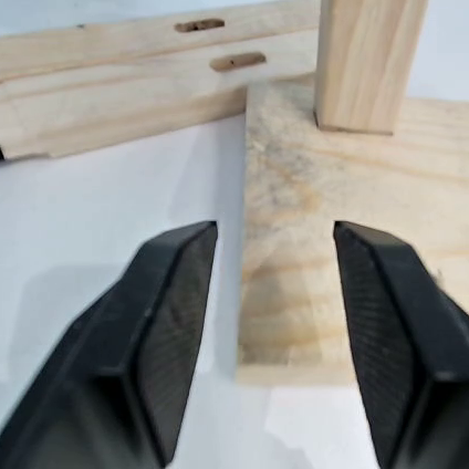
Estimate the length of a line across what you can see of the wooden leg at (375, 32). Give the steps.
Physical span: about 3.7 cm
Endpoints: (320, 28), (418, 36)
Span in the image = sqrt((418 - 320)^2 + (36 - 28)^2) = 98 px
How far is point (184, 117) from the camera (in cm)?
17.0
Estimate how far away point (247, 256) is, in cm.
11.5
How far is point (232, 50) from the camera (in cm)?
18.9
